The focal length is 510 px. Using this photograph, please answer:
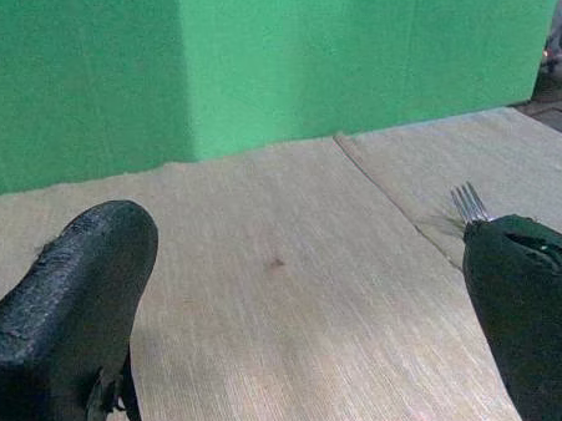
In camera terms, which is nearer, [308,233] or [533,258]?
[533,258]

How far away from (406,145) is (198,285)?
0.245m

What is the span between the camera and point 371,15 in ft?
1.423

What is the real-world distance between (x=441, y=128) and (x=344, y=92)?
0.343ft

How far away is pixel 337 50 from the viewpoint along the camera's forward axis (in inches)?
17.34

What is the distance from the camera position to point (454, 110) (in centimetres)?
52.0

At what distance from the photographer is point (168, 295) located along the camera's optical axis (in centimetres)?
31.4

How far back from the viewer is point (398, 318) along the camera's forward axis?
29.3 centimetres

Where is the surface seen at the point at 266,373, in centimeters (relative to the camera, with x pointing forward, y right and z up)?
(26.4, -0.8, -8.4)

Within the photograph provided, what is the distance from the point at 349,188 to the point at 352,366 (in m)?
0.173

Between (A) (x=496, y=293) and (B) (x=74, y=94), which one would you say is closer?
(A) (x=496, y=293)

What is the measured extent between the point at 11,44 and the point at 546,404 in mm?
389

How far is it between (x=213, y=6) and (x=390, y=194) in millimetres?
201

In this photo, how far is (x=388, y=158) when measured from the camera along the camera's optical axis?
446 mm

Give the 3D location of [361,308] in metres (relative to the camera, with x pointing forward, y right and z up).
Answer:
(0.300, 0.047, -0.057)

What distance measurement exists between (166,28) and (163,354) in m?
0.244

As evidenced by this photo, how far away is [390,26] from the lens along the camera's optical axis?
44.6 centimetres

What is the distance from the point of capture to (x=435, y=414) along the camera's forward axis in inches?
9.58

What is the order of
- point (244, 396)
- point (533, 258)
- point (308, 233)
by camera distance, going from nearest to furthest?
point (533, 258), point (244, 396), point (308, 233)

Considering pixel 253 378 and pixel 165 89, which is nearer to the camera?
pixel 253 378

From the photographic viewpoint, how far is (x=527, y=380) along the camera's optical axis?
0.267 feet

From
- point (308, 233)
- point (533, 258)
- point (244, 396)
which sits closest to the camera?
point (533, 258)

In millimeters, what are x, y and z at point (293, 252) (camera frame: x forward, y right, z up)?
(344, 8, -28)
